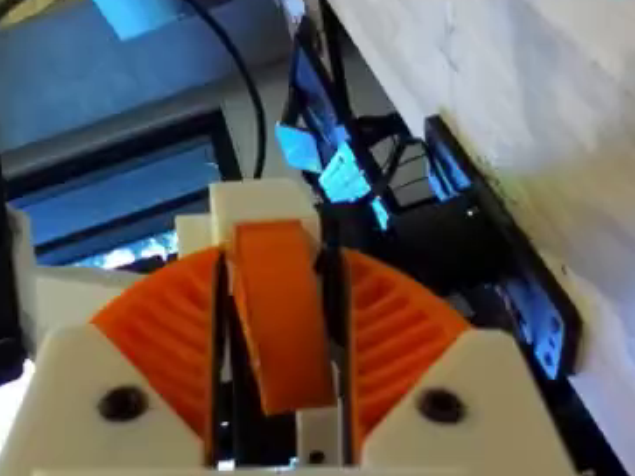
I'm trying to figure out if pixel (x=137, y=364) or pixel (x=84, y=93) is closer to the camera. Which? Format: JSON
=> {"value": "pixel (x=137, y=364)"}
Pixel (x=116, y=83) is how far from the camera, in mm? Format: JSON
=> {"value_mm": 3646}
From this vantage point, how far off is pixel (x=266, y=303), in mm? Format: JSON
=> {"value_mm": 163}
Find the real distance, not the image one, between pixel (x=495, y=237) and pixel (x=537, y=188). In mm, please. Format: JSON
=> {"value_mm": 60}
Looking at this photo, what's the depth of pixel (x=537, y=188), in mm? Format: JSON
=> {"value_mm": 366}
